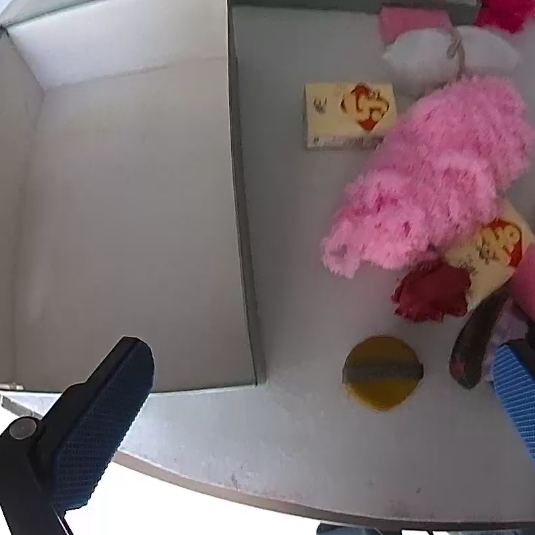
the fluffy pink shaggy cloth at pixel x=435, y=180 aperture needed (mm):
84
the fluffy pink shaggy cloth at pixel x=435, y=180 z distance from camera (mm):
241
